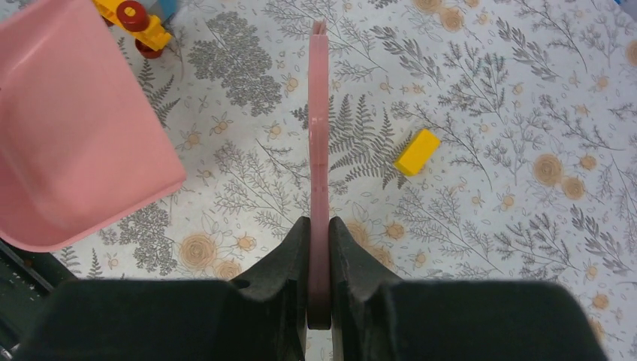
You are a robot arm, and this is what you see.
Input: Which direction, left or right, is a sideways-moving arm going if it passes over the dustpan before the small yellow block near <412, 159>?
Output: right
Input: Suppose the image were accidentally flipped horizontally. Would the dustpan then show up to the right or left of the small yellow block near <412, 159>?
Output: right
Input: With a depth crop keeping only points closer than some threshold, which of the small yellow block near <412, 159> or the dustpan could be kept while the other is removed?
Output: the dustpan
